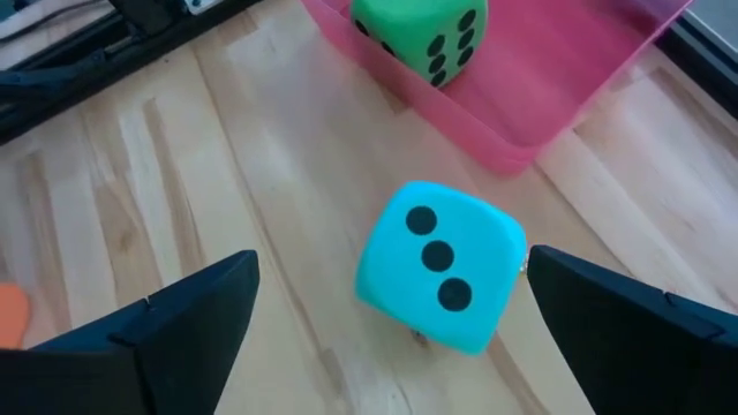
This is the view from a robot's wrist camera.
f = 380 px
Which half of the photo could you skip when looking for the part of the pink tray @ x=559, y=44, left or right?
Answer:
left
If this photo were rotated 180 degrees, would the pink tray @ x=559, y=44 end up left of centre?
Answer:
yes
